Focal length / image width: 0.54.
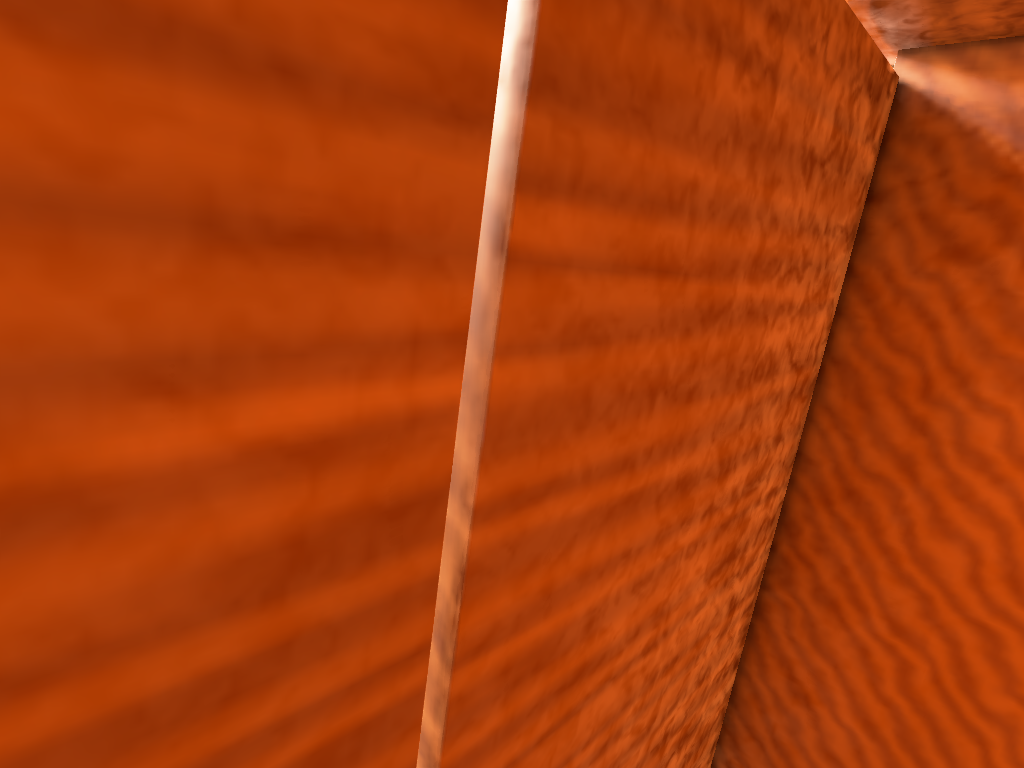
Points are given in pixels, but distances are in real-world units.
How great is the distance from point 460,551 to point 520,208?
0.679ft

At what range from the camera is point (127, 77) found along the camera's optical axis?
0.565 ft

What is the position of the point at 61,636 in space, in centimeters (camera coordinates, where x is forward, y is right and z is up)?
(20.0, -16.0, -9.0)

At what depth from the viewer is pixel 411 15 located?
0.755 feet

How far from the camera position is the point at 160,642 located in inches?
8.89

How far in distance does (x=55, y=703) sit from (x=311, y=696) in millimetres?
113

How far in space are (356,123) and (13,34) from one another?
0.104 meters

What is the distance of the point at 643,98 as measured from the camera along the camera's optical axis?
13.69 inches

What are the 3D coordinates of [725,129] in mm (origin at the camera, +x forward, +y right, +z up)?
(425, 161, 192)

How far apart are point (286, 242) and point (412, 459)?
0.411 ft

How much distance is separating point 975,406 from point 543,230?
61.9cm

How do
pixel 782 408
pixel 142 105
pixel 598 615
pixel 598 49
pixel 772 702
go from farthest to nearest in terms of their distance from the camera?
1. pixel 772 702
2. pixel 782 408
3. pixel 598 615
4. pixel 598 49
5. pixel 142 105

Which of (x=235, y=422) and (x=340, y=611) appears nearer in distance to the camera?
(x=235, y=422)

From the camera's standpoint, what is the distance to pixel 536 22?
27.7 cm

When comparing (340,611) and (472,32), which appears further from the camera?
(340,611)

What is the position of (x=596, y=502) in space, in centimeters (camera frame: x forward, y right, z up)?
(43.7, 6.5, -9.2)

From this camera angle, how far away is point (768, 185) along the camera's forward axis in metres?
0.501

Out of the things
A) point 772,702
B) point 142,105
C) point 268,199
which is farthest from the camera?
point 772,702

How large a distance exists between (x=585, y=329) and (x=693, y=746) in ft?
2.432

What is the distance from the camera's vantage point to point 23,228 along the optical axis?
0.165m

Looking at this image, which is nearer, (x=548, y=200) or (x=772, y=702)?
(x=548, y=200)

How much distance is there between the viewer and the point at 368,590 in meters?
0.296

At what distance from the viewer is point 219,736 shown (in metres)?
0.256
